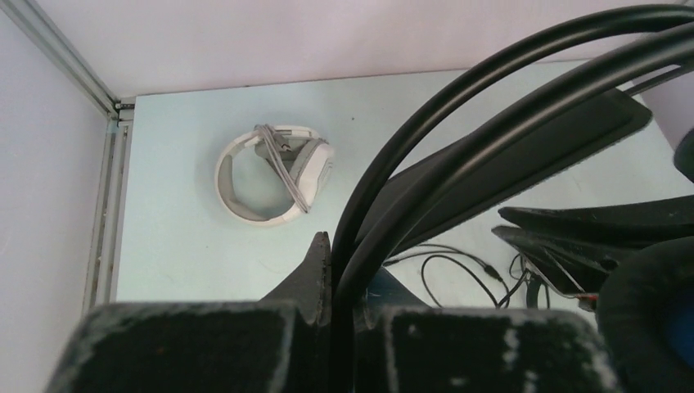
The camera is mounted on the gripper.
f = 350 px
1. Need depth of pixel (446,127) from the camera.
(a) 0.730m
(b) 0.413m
a
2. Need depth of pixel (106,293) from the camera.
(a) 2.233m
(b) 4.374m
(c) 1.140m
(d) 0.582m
d
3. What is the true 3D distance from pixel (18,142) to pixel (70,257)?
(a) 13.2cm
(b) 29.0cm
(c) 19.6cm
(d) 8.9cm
c
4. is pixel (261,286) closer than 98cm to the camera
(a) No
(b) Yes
b
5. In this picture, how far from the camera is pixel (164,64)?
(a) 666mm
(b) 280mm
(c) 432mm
a
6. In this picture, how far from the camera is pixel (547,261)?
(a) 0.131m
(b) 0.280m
b
